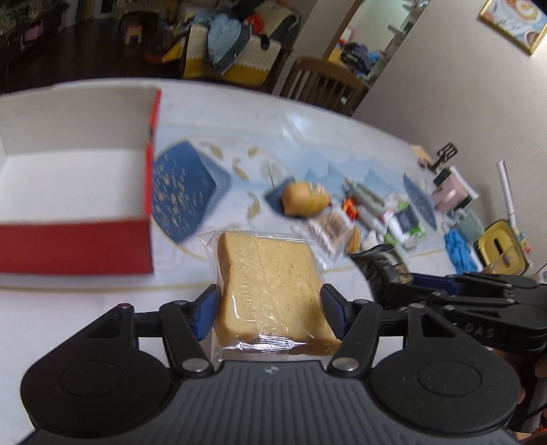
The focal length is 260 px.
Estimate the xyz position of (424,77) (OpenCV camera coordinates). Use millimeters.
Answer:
(682, -673, 843)

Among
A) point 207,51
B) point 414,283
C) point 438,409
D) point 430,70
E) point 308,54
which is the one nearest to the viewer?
point 438,409

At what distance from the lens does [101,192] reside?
0.277 metres

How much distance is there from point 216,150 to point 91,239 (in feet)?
0.904

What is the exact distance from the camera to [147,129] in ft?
1.037

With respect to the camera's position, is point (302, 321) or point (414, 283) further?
point (414, 283)

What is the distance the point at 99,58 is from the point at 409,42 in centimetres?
265.8

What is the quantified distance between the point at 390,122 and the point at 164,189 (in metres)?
1.126

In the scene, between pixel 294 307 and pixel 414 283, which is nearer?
pixel 294 307

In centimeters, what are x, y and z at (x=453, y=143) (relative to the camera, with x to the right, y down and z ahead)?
(72.7, -33.9, 78.8)

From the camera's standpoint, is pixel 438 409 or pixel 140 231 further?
pixel 140 231

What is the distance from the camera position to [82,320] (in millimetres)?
193

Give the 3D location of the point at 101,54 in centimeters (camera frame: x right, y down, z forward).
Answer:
(-178.4, -182.8, 175.9)

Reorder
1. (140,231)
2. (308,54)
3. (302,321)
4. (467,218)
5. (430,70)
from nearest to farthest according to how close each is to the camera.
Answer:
(302,321), (140,231), (467,218), (430,70), (308,54)

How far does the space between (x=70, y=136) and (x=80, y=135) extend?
0.018 m

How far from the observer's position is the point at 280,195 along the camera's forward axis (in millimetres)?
398

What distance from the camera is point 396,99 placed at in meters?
1.007

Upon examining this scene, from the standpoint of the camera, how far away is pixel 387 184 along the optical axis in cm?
56.8

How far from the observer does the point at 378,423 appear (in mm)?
38

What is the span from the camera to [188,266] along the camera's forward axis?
27.8cm

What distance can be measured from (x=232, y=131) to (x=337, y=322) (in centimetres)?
41.6

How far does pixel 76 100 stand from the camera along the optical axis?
0.233 metres

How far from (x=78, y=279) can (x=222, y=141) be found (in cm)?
31.7
